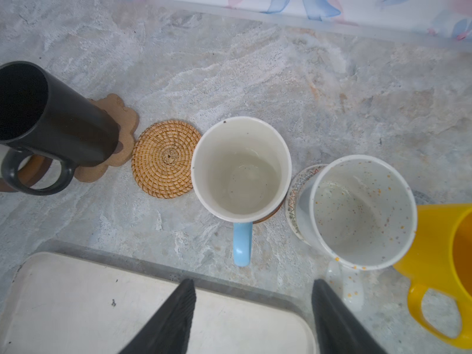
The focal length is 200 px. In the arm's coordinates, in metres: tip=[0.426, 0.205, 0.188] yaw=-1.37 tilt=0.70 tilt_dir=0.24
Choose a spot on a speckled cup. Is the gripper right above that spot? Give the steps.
Speckled cup: at (362, 211)
Spot straight below the gripper: (254, 250)
Offset right in the picture ≈ 0.131 m
Offset up in the picture ≈ 0.044 m
Picture right, in the arm's axes = (cos(yaw), sin(yaw)) = (cos(-1.37), sin(-1.37)) = (0.199, -0.980)
Picture up, in the arm's axes = (-sin(yaw), cos(yaw)) = (0.980, 0.199)
Move = offset right × picture right + offset up × picture up = 0.131 × (0.199, -0.980) + 0.044 × (0.980, 0.199) = (0.069, -0.120) m
Target = tip + move = (0.426, 0.205) + (0.069, -0.120) = (0.495, 0.085) m
Length of the move = √(0.069² + (-0.120)²) = 0.138 m
Lined up (within 0.02 m)? 0.138 ≥ 0.02, so no
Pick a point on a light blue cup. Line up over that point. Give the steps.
Light blue cup: at (241, 170)
Spot straight below the gripper: (254, 250)
Offset right in the picture ≈ -0.016 m
Offset up in the picture ≈ 0.095 m
Picture right, in the arm's axes = (cos(yaw), sin(yaw)) = (cos(-1.37), sin(-1.37)) = (0.199, -0.980)
Picture up, in the arm's axes = (-sin(yaw), cos(yaw)) = (0.980, 0.199)
Move = offset right × picture right + offset up × picture up = -0.016 × (0.199, -0.980) + 0.095 × (0.980, 0.199) = (0.090, 0.035) m
Target = tip + move = (0.426, 0.205) + (0.090, 0.035) = (0.516, 0.240) m
Length of the move = √(0.090² + 0.035²) = 0.097 m
Lined up before moving (within 0.02 m)? 0.097 ≥ 0.02, so no
